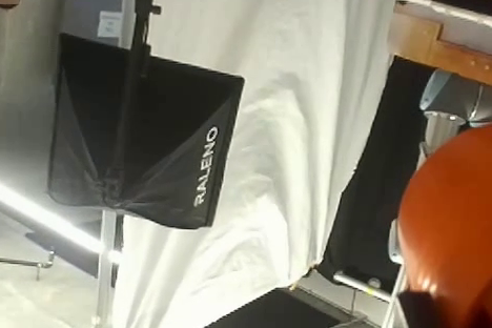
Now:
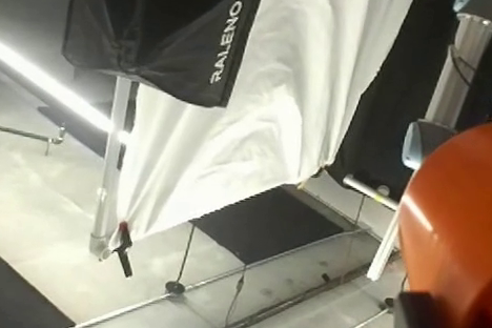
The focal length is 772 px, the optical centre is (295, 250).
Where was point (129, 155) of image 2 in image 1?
[122, 277]
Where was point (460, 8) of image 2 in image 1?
[427, 107]
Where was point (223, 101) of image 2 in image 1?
[208, 221]
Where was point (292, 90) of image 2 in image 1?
[275, 198]
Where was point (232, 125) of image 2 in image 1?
[220, 239]
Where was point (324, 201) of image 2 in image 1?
[317, 295]
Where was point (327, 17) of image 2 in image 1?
[300, 125]
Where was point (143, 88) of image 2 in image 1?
[129, 219]
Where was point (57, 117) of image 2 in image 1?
[45, 241]
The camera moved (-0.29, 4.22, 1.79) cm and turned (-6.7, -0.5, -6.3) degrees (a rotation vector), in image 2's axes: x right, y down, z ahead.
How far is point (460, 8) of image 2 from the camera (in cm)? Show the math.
In image 1: (427, 107)
Lens distortion: small
Corrected for the turn = (427, 107) rotated by (6.7, 0.5, 6.3) degrees = (458, 27)
Parallax in y = 27 - 8 = 19 px
Pixels from centre = 27 - 250 = -223 px
Depth = (focal length · move down - pixels from centre · move ahead) / parallax = (772 · 4.22 - (-223) · 1.79) / 19 = (3257.84 - (-399.17)) / 19 = 3657.01 / 19 = 192.5 cm
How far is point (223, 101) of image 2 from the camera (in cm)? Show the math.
In image 1: (208, 221)
Lens distortion: small
Corrected for the turn = (208, 221) rotated by (6.7, 0.5, 6.3) degrees = (223, 121)
Parallax in y = 121 - 101 = 20 px
Pixels from centre = 121 - 250 = -129 px
Depth = (focal length · move down - pixels from centre · move ahead) / parallax = (772 · 4.22 - (-129) · 1.79) / 20 = (3257.84 - (-230.91)) / 20 = 3488.75 / 20 = 174.4 cm
